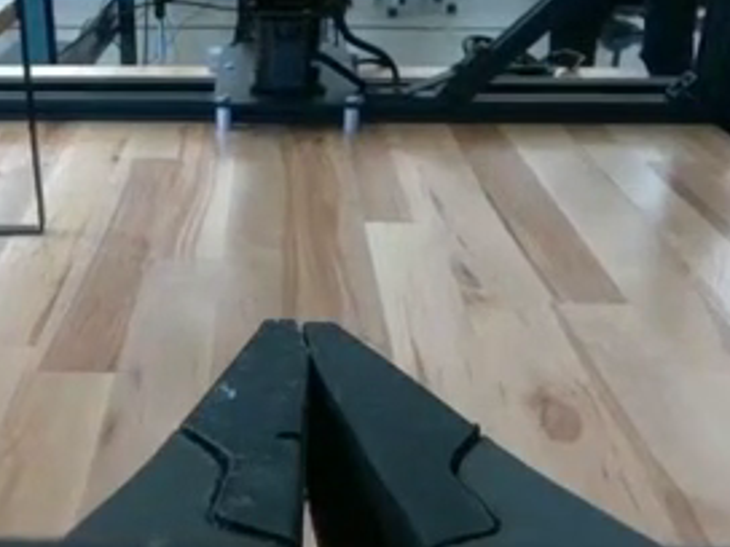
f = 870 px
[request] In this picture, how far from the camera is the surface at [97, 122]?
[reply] 737 millimetres
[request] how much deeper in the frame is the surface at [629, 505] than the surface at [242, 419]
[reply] 284 millimetres
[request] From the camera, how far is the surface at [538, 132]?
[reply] 764 millimetres
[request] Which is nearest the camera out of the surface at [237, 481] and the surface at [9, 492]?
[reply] The surface at [237, 481]
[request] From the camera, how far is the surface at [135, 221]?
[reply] 564 millimetres
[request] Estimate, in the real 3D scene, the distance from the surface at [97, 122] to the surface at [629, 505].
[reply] 551 millimetres
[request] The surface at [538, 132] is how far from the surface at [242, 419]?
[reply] 716 millimetres
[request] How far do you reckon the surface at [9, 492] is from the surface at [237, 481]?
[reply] 309 millimetres
